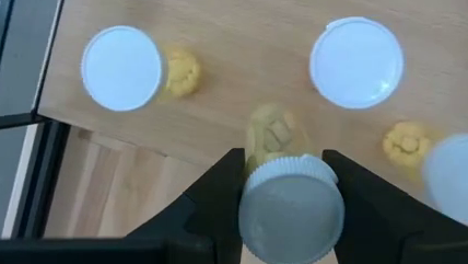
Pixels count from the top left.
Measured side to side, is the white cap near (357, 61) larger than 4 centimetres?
no
